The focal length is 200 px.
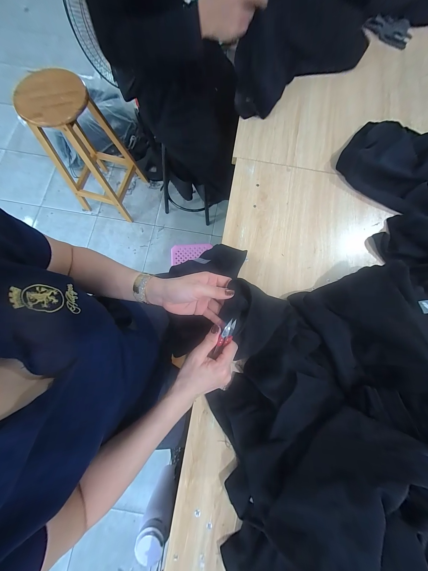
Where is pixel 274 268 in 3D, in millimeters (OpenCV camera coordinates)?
(155, -42, 518)

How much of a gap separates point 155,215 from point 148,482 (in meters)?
1.54

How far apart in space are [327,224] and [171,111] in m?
0.65

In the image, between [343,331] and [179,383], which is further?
[343,331]

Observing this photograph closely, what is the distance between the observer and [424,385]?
323 mm

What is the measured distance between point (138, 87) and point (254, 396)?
3.175 feet

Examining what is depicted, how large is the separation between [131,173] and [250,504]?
5.152 ft

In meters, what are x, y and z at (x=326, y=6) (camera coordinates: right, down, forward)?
(0.355, -0.880, 0.638)

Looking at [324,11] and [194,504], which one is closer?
[194,504]

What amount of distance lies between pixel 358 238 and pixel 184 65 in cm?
68.5

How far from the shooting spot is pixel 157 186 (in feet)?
4.62

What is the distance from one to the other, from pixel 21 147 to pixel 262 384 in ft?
6.70

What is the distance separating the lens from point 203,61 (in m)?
0.54

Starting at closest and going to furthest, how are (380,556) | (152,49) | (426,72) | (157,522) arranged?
(380,556) < (157,522) < (152,49) < (426,72)

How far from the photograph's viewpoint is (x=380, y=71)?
622 mm

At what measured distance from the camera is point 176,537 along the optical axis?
39.0 centimetres

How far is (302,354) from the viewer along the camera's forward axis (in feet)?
1.23

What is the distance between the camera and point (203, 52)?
52.5cm

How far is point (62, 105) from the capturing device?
30.86 inches

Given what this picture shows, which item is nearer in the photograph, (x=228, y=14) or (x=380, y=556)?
(x=380, y=556)

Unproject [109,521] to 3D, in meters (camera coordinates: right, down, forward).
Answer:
(-0.520, 1.173, 1.004)

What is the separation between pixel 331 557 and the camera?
0.27m

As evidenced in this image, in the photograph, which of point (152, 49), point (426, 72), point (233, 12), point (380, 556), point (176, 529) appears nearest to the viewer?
point (380, 556)
